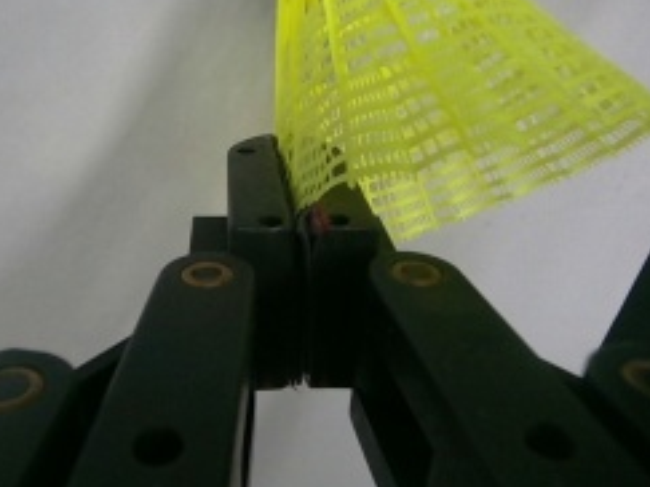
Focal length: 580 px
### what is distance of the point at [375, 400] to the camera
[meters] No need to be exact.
0.09 meters.

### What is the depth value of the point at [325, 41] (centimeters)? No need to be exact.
The point at [325, 41] sits about 9 centimeters away.

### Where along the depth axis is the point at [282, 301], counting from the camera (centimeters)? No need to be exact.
It's roughly 9 centimeters from the lens.

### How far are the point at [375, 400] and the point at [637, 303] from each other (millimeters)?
roughly 223 millimeters

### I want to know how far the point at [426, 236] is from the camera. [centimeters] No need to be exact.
15 centimeters, roughly.

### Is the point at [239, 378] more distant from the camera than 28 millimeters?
Yes.

